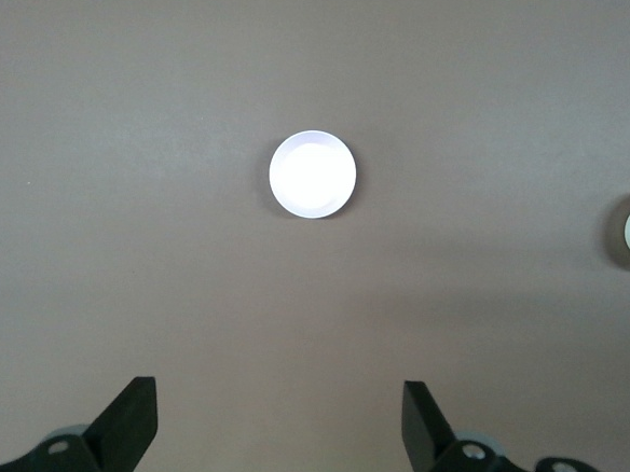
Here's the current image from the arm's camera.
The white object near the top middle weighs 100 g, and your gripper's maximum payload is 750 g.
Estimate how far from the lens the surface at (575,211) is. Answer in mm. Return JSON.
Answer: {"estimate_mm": 627}
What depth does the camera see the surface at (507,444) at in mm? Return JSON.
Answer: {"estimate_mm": 665}
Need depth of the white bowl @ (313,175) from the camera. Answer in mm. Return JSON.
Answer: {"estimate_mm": 621}
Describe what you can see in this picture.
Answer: A bright white object sits against a greyish-brown surface, with another pale object cut off at the right edge and two black gripper fingers at the bottom.
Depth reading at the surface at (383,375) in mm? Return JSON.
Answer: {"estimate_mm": 655}
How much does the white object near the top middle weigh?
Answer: 100 g
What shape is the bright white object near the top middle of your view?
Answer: Round, like a circle
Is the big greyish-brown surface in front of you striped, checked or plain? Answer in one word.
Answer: Plain
